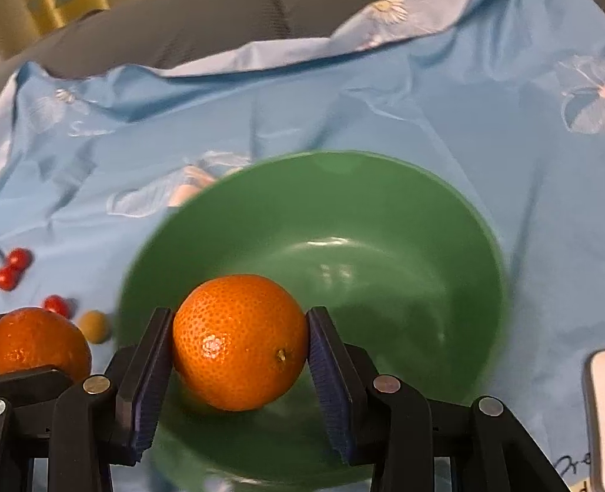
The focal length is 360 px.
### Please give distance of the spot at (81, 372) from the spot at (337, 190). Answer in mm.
197 millimeters

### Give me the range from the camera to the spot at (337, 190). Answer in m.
0.252 meters

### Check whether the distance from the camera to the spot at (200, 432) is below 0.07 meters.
no

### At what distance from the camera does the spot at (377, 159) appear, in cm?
23.0 centimeters

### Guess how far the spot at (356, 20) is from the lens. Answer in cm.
45.9 centimeters

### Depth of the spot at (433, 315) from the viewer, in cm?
21.8 centimeters

